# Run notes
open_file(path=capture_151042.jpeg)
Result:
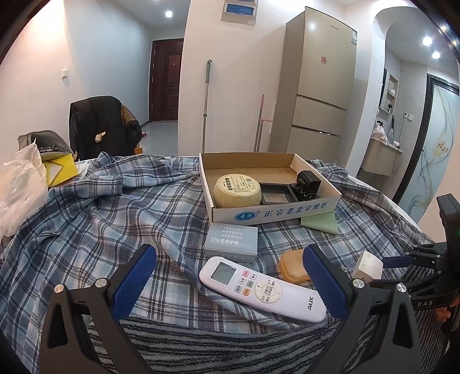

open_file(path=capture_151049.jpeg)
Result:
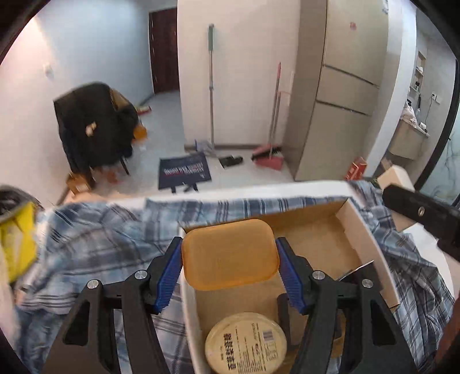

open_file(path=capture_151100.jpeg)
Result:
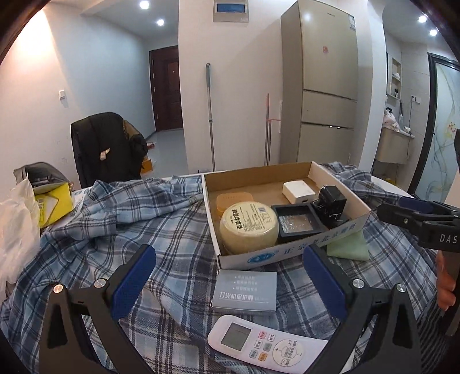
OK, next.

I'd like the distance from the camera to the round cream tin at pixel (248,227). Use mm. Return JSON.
{"result_mm": 194}
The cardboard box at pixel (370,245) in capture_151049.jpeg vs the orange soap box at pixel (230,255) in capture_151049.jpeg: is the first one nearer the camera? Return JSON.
{"result": false}
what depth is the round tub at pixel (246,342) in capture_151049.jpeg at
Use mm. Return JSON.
{"result_mm": 107}
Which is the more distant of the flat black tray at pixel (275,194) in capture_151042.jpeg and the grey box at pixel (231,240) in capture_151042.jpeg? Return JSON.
{"result": "flat black tray"}
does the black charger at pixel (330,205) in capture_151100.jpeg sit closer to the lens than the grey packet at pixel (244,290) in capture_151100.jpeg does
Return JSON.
{"result": false}
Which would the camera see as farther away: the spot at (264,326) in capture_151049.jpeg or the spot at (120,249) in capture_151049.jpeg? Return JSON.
{"result": "spot at (120,249) in capture_151049.jpeg"}
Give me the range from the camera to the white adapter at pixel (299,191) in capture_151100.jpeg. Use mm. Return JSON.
{"result_mm": 297}
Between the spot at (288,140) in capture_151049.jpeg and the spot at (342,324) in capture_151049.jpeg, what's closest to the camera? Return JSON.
{"result": "spot at (342,324) in capture_151049.jpeg"}
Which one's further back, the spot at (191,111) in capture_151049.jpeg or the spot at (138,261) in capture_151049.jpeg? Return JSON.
{"result": "spot at (191,111) in capture_151049.jpeg"}
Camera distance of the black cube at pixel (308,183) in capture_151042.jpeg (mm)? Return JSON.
{"result_mm": 303}
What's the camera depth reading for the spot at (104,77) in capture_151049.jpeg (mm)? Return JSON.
{"result_mm": 1539}
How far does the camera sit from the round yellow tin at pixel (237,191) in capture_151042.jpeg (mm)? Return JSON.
{"result_mm": 247}
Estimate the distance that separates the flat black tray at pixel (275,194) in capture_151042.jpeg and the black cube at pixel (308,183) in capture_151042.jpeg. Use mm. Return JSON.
{"result_mm": 67}
